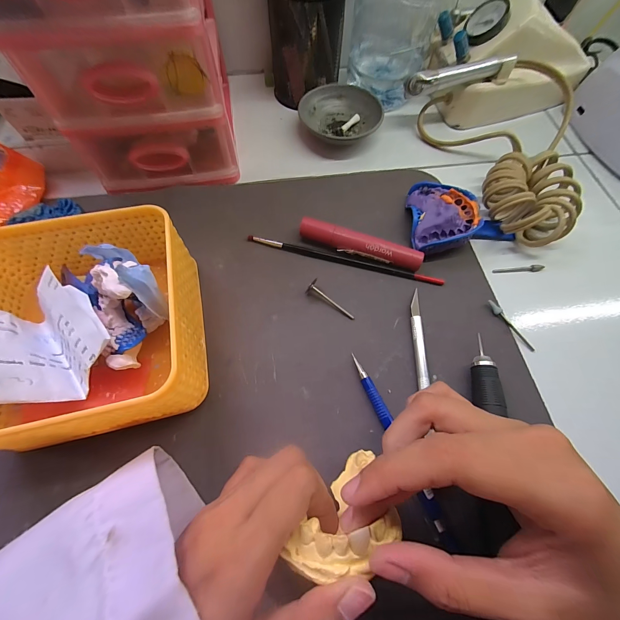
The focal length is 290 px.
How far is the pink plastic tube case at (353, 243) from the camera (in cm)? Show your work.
Edge pixels: (299, 225), (422, 262)
Actual span parallel to the image plane ≈ 11.1 cm
Span in pixels = sqrt((422 - 299)^2 + (262 - 225)^2) = 128 px
Distance from the camera = focal length * actual span / span in pixels = 290 * 11.1 / 128 = 25.1 cm
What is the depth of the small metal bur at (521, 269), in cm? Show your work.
Edge pixels: (492, 270), (544, 268)
Actual span parallel to the image plane ≈ 4.6 cm
Span in pixels = sqrt((544 - 492)^2 + (270 - 268)^2) = 52 px
Distance from the camera = focal length * actual span / span in pixels = 290 * 4.6 / 52 = 25.7 cm
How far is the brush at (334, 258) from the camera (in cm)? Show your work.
Edge pixels: (248, 237), (443, 281)
Actual span parallel to the image plane ≈ 17.5 cm
Span in pixels = sqrt((443 - 248)^2 + (281 - 237)^2) = 200 px
Distance from the camera = focal length * actual span / span in pixels = 290 * 17.5 / 200 = 25.4 cm
